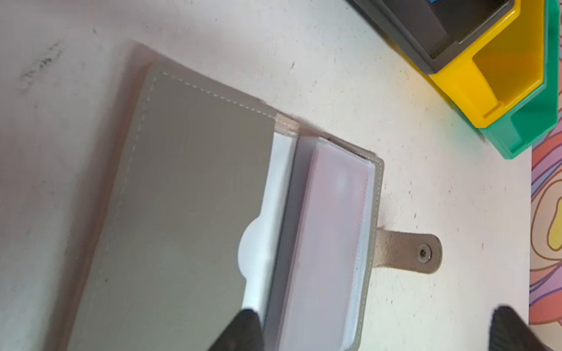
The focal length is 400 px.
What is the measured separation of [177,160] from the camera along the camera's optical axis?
14.7 cm

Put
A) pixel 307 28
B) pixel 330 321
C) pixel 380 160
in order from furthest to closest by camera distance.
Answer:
1. pixel 380 160
2. pixel 330 321
3. pixel 307 28

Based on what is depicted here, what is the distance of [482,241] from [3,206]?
43.4 cm

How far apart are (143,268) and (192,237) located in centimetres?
1.8

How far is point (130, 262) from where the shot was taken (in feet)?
0.463

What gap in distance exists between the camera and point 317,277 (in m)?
0.200

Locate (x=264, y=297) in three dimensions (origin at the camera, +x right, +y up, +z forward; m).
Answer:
(-0.004, -0.046, 0.182)

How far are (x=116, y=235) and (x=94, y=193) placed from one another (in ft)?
0.046

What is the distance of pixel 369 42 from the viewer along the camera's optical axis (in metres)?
0.230

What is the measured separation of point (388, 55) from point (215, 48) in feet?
0.448

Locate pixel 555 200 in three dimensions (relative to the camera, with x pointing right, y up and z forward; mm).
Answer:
(518, -51, 670)

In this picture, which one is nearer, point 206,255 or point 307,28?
point 206,255

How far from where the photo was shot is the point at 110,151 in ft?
0.435

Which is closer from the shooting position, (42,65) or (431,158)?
(42,65)

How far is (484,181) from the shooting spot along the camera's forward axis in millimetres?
427

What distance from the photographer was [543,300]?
2.234 feet

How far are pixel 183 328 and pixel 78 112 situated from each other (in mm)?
75

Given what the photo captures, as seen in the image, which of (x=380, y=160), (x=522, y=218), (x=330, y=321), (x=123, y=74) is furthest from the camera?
(x=522, y=218)

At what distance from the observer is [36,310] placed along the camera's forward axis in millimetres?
126

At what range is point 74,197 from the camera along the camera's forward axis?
128 millimetres

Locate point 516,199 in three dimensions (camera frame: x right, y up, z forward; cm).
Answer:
(36.0, -3.8, 55.7)

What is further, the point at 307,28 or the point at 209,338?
the point at 307,28
